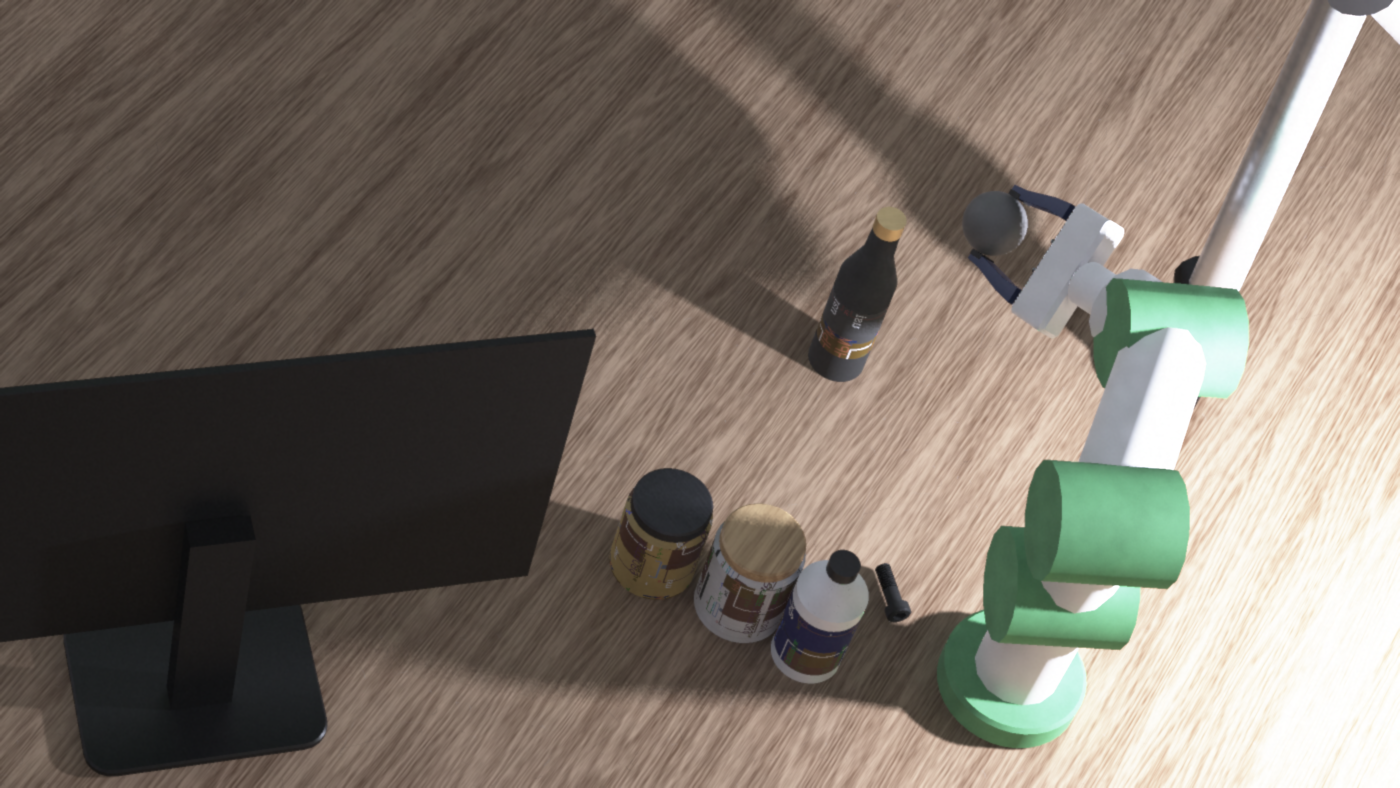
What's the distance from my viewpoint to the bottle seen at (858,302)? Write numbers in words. Two hundred ninety-six centimetres.
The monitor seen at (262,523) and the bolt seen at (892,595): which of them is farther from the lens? The bolt.
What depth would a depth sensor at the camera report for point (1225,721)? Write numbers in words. Two hundred ninety-one centimetres.
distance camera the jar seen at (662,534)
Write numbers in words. Two hundred seventy-eight centimetres.
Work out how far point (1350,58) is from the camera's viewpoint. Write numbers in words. Three hundred fifty-one centimetres.
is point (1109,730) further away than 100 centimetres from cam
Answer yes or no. Yes.
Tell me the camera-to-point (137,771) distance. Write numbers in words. Two hundred sixty-four centimetres.
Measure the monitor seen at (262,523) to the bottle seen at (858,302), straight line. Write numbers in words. Seventy-two centimetres.
